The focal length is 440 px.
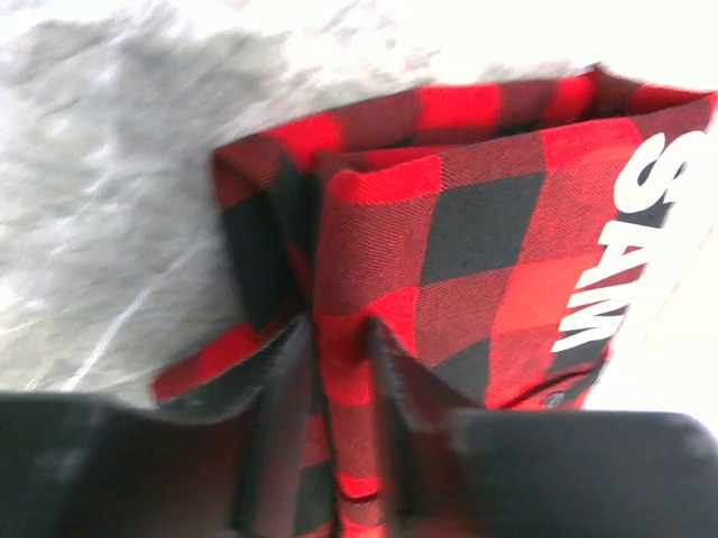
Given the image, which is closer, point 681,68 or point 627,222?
point 627,222

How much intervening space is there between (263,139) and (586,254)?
13.3 cm

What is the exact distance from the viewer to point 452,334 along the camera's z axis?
6.71 inches

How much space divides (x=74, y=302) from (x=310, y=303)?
2.80 inches

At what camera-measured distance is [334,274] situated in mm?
132

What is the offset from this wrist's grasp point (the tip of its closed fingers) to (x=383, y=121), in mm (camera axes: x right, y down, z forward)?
(15, -70, 4)

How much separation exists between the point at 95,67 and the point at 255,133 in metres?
0.04

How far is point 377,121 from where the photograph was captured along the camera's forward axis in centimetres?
15.3

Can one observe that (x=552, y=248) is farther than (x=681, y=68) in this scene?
No

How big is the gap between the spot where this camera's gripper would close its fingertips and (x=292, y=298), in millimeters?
20

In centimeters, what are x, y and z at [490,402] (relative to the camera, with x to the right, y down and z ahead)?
(6.5, 6.4, 21.2)

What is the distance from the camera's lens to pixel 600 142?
14.6cm

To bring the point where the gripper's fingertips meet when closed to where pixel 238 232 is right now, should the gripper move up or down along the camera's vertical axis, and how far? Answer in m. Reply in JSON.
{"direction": "up", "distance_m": 0.030}

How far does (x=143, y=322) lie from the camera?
146mm

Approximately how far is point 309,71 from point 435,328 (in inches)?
3.91

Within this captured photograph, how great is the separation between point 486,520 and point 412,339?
131mm

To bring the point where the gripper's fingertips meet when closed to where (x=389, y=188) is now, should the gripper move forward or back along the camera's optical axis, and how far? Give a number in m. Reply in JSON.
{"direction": "back", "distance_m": 0.027}

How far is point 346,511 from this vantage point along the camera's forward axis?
184mm

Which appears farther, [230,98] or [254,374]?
[230,98]

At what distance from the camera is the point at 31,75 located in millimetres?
102

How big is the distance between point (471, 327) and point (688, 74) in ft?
0.83

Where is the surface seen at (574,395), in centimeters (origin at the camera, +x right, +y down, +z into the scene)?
(12.1, 6.9, 24.3)

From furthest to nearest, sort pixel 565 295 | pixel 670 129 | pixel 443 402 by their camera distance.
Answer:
1. pixel 565 295
2. pixel 670 129
3. pixel 443 402

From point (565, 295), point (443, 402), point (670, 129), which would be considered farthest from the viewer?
point (565, 295)

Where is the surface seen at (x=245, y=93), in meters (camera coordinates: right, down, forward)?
(-0.034, -0.054, 0.131)

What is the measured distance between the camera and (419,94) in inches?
6.39

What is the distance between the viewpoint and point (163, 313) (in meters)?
0.15
